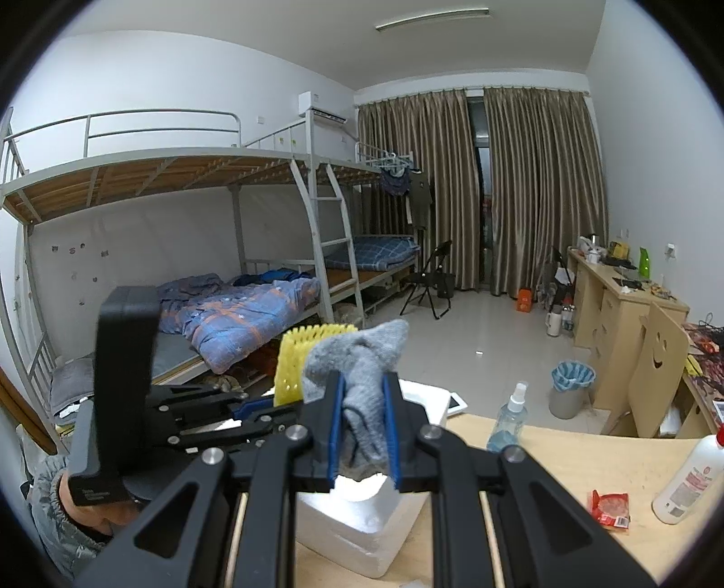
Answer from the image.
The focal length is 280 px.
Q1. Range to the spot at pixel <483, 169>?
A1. Around 2.97 metres

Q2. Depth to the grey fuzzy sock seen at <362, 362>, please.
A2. Around 0.12 metres

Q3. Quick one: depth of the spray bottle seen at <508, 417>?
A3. Around 0.31 metres

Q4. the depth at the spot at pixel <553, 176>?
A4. Around 2.37 metres

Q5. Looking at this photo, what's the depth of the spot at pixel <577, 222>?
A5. Around 2.39 metres

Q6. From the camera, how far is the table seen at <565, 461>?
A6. Around 0.29 metres

